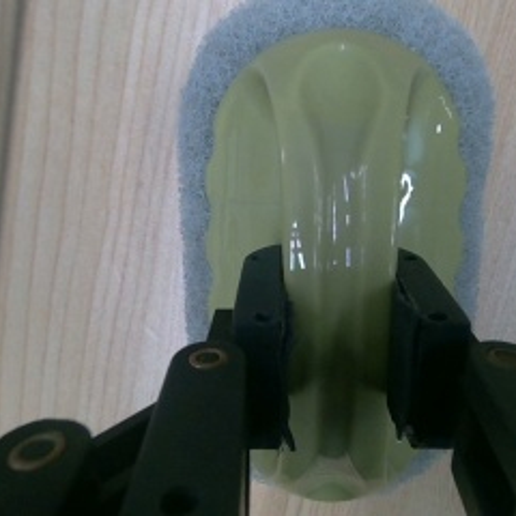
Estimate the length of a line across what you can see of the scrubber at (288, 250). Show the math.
Actual size: about 9.8 cm
Endpoints: (185, 250), (478, 250)
Size in pixels = 478 - 185 = 293 px
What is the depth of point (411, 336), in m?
0.079
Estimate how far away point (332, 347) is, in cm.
8.8
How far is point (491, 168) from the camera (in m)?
0.153
